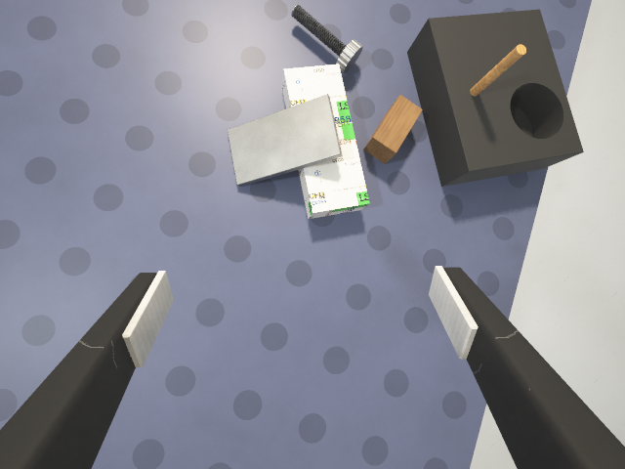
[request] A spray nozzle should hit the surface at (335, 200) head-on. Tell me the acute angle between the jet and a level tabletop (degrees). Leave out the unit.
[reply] 90
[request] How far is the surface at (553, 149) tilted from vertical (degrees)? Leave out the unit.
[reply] 90
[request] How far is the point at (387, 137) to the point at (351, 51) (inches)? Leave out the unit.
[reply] 3.5
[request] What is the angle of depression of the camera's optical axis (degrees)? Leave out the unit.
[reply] 78
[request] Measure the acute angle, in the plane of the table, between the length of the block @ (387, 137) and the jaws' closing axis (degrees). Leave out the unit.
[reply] 57
